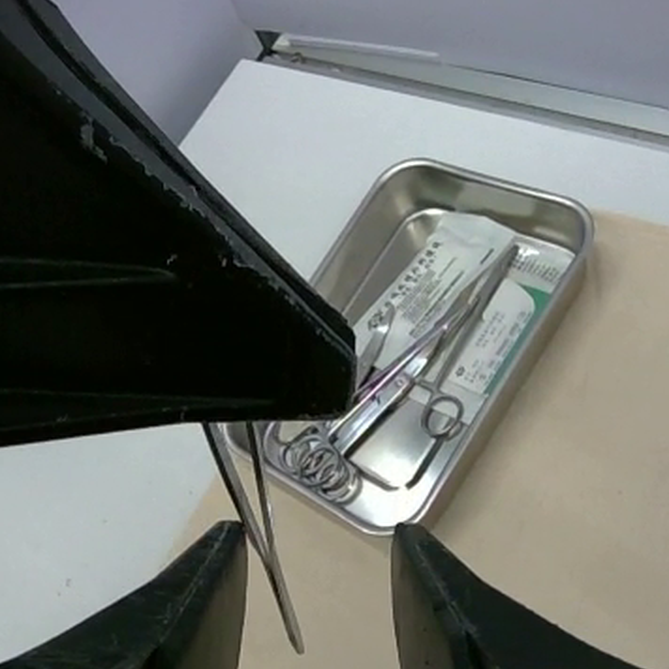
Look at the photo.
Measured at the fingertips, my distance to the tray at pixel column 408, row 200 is 43cm.
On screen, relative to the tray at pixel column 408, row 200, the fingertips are lower.
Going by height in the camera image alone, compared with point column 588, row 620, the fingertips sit higher.
